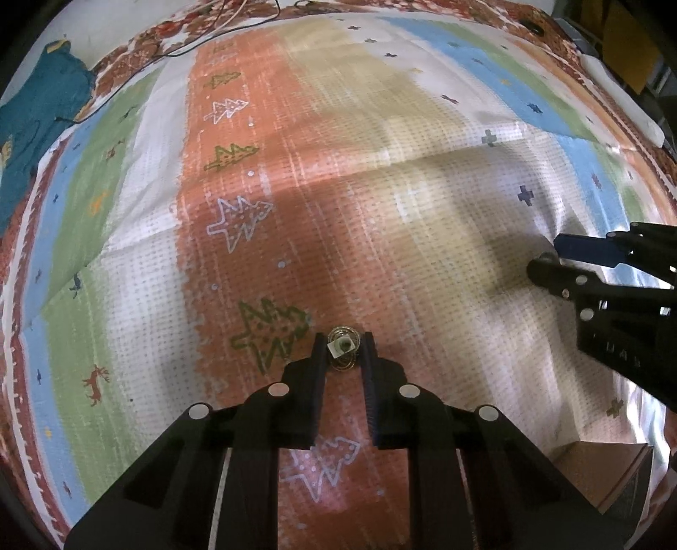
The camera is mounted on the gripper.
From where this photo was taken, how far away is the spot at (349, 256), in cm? 13.4
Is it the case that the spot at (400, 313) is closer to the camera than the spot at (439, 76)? Yes.
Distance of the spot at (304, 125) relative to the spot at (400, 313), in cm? 14.9
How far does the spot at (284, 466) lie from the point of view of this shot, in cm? 9.4
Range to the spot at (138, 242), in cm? 13.1
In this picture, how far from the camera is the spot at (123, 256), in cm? 12.7
